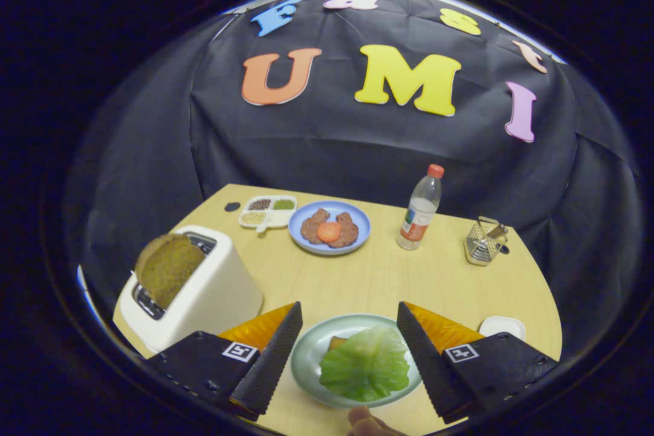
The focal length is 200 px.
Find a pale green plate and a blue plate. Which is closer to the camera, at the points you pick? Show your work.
Pale green plate: at (344, 326), depth ≈ 27.1 cm
Blue plate: at (336, 208), depth ≈ 56.2 cm
Comparison: 27.1 < 56.2
Closer to the camera: pale green plate
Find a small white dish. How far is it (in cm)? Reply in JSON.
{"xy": [497, 324], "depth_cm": 26.2}
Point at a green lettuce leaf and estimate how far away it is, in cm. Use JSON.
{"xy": [373, 364], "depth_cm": 20.3}
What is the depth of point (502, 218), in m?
0.73
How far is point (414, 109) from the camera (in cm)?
55.3
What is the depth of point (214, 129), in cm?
56.0
